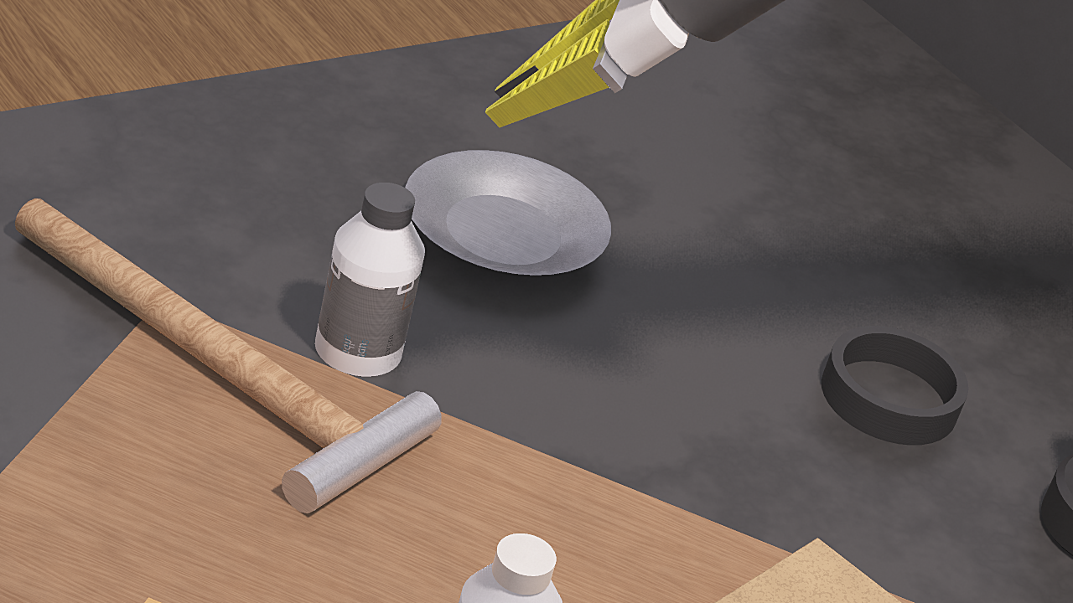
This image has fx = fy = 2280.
Query: Camera-to-point (649,564) range?
Options: 0.39 m | 0.58 m | 1.31 m | 0.87 m
Result: 1.31 m
Query: Camera-to-bottle seen at (371,285) range?
Options: 2.57 m | 4.91 m | 9.38 m | 1.35 m
Result: 1.35 m
Query: Camera-to-hammer seen at (242,366) range?
Options: 1.34 m | 2.93 m
Result: 1.34 m
